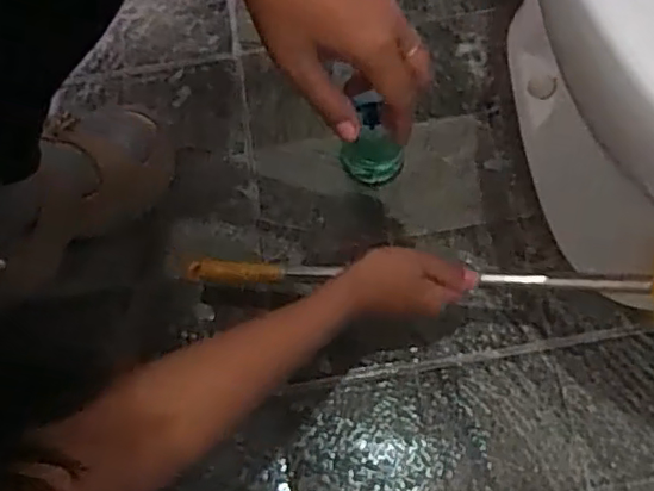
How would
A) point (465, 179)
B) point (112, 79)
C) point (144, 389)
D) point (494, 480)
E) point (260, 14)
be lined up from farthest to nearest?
point (112, 79) > point (465, 179) > point (494, 480) > point (144, 389) > point (260, 14)

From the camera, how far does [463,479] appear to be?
25.26 inches

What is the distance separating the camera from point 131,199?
0.735 m

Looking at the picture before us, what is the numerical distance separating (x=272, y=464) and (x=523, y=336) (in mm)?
270

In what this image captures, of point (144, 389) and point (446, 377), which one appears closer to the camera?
point (144, 389)

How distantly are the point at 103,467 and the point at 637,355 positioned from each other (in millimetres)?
499

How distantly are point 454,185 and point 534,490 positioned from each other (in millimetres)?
315

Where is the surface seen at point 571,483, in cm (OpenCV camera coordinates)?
(22.2, 21.6, 63.2)

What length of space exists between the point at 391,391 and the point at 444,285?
146 mm

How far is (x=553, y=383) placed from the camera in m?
0.663

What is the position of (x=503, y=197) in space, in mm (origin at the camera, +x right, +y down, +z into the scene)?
(187, -51, 742)

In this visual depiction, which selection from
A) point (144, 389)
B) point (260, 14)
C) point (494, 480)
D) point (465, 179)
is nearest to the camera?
point (260, 14)

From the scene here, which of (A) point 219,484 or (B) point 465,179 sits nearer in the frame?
(A) point 219,484

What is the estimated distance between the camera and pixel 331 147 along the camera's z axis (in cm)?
77.4

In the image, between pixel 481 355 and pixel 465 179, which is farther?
pixel 465 179

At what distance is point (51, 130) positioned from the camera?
0.713 metres

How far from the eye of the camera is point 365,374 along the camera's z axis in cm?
68.1

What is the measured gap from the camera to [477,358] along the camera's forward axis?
0.677 meters

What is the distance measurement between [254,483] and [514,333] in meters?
0.285

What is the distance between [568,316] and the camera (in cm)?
68.4

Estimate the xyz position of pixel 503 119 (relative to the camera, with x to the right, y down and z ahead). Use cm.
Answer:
(19.6, -13.9, 77.4)

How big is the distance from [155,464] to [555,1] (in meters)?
0.368

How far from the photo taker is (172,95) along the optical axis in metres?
0.819
